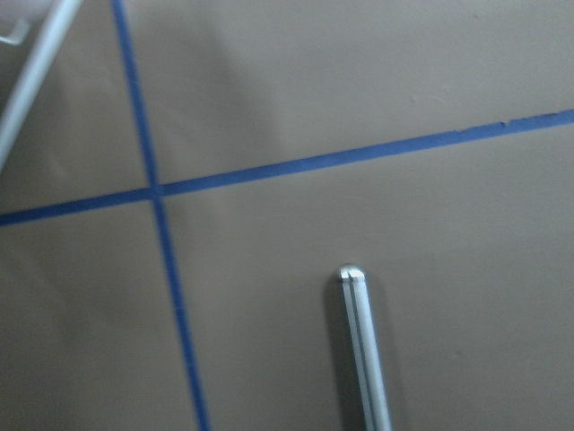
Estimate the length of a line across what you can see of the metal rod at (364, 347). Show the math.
Real size: about 1.7 cm
Edge pixels: (353, 350), (375, 346)
Size in the image = sqrt((375 - 353)^2 + (350 - 346)^2) = 22 px
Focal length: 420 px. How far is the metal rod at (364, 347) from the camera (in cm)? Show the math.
Distance = focal length * real size / size in the image = 420 * 1.7 / 22 = 32.5 cm
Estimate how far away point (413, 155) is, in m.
0.306
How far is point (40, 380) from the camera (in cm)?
34.7
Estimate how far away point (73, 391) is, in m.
0.345
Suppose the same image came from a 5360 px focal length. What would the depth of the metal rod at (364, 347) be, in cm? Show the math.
Distance = focal length * real size / size in the image = 5360 * 1.7 / 22 = 414.2 cm
